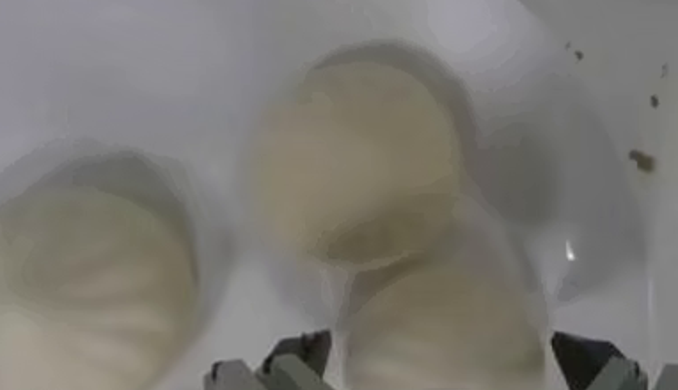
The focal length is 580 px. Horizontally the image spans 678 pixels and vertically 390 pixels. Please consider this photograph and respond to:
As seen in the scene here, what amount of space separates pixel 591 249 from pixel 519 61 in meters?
0.087

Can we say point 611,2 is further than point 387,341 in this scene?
Yes

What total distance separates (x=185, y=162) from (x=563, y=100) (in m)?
0.156

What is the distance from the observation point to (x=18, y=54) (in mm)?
223

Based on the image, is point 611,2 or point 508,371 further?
point 611,2

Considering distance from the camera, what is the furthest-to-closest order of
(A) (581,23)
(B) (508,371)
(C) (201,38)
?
(A) (581,23) → (C) (201,38) → (B) (508,371)

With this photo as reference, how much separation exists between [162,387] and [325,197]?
95 millimetres

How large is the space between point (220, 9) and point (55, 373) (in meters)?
0.144

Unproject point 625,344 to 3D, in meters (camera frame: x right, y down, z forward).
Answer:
(0.127, 0.066, 0.241)

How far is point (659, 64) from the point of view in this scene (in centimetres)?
26.3

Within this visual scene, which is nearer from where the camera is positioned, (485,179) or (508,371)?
(508,371)

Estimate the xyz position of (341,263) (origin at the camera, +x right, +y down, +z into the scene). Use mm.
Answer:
(2, 27, 229)

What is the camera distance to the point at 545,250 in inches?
9.60

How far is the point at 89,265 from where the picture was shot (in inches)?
8.52

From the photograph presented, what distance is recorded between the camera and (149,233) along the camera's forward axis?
22.6 cm

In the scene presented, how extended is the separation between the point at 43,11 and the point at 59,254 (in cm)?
8.7

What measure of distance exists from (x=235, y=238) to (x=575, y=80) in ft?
0.513

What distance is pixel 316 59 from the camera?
0.780 ft

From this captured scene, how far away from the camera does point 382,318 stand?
0.227 metres

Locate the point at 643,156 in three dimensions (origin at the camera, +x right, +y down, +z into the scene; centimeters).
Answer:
(14.5, -1.8, 26.0)

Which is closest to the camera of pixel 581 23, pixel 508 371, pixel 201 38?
pixel 508 371

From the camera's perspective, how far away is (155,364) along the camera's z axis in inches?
8.70

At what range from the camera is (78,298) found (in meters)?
0.214
